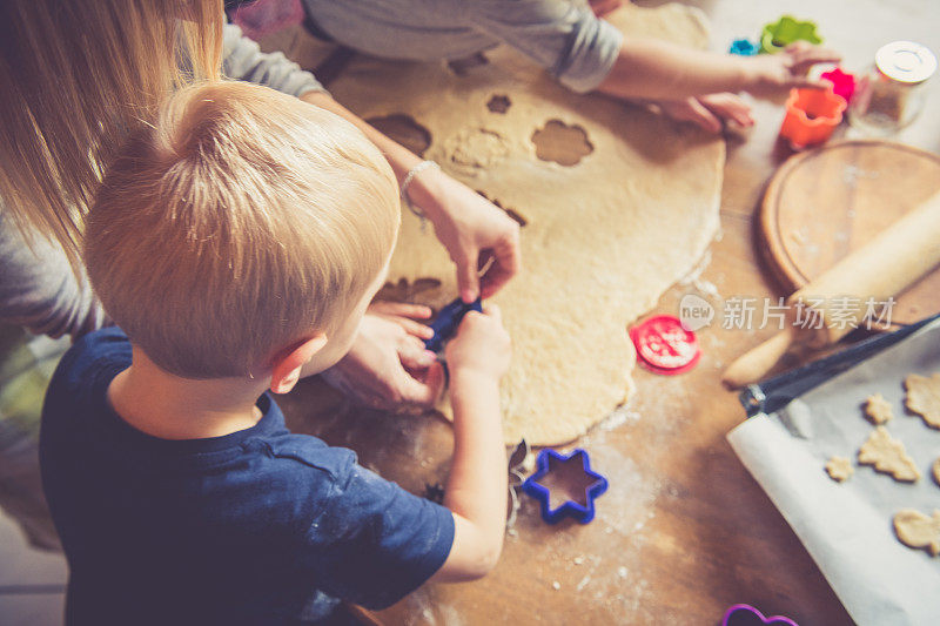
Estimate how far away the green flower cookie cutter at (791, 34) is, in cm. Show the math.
Edge pixels: (759, 38), (818, 28)
Actual span across the view ≈ 10.9 cm
Span in the image = sqrt((818 - 759)^2 + (38 - 28)^2) = 60 px
Focal length ≈ 610 px
Depth = focal length * actual span / span in the image = 610 * 10.9 / 60 = 110.8 cm
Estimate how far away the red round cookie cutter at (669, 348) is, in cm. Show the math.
Edge pixels: (632, 343), (698, 344)
Actual span across the view ≈ 8.6 cm
Span in the image = sqrt((698 - 632)^2 + (344 - 343)^2) = 66 px
Depth = focal length * actual span / span in the image = 610 * 8.6 / 66 = 79.5 cm
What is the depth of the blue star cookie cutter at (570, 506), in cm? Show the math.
Edge pixels: (521, 486), (608, 486)
Actual span across the view ≈ 9.8 cm
Span in the image = 608 - 521 = 87 px
Depth = focal length * actual span / span in the image = 610 * 9.8 / 87 = 68.7 cm
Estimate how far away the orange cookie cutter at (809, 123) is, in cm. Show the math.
Edge pixels: (783, 118), (843, 118)
Actual span across the view ≈ 9.6 cm
Span in the image = 843 - 783 = 60 px
Depth = focal length * actual span / span in the image = 610 * 9.6 / 60 = 97.6 cm
